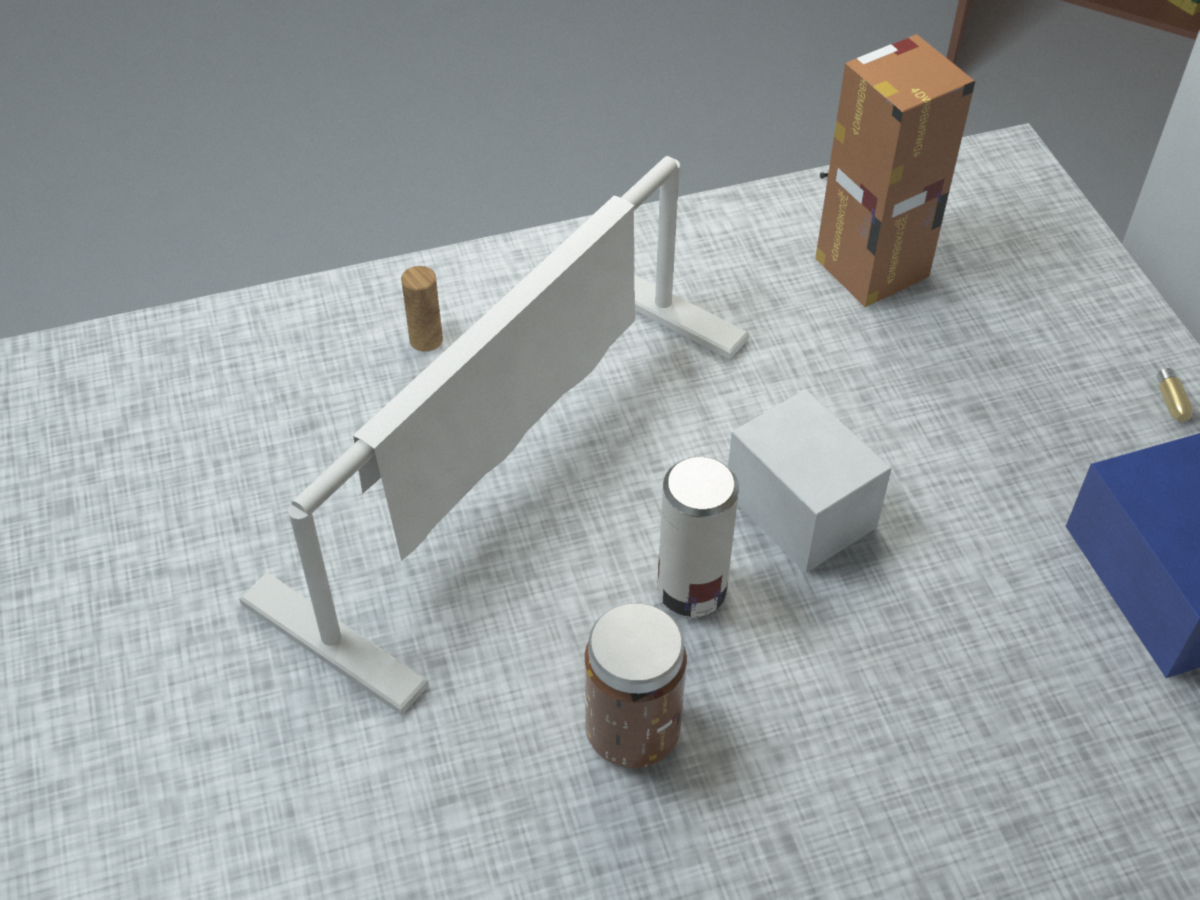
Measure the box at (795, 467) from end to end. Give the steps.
Physical size ≈ 12.6 cm
Opposite edges: (750, 422), (863, 535)
Size in the image = sqrt((863 - 750)^2 + (535 - 422)^2) = 160 px
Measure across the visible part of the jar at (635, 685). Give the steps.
Physical size ≈ 6.5 cm
Opposite edges: (585, 685), (684, 685)
Size in the image = 684 - 585 = 99 px
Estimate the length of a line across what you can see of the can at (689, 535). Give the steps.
Physical size ≈ 5.2 cm
Opposite edges: (660, 532), (732, 541)
Size in the image = sqrt((732 - 660)^2 + (541 - 532)^2) = 73 px
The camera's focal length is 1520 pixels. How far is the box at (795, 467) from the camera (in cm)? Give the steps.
Distance from the camera = focal length * physical size / size in the image = 1520 * 12.6 / 160 = 119.7 cm
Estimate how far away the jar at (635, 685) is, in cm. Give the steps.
Distance from the camera = focal length * physical size / size in the image = 1520 * 6.5 / 99 = 99.8 cm
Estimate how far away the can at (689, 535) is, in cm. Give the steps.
Distance from the camera = focal length * physical size / size in the image = 1520 * 5.2 / 73 = 108.3 cm
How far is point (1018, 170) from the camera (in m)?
1.471
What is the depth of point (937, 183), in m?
1.280
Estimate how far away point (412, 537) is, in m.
1.113
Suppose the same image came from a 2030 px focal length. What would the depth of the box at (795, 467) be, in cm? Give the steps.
Distance from the camera = focal length * physical size / size in the image = 2030 * 12.6 / 160 = 159.9 cm
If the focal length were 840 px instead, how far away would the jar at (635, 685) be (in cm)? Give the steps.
Distance from the camera = focal length * physical size / size in the image = 840 * 6.5 / 99 = 55.2 cm
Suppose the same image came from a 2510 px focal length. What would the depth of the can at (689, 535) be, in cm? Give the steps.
Distance from the camera = focal length * physical size / size in the image = 2510 * 5.2 / 73 = 178.8 cm
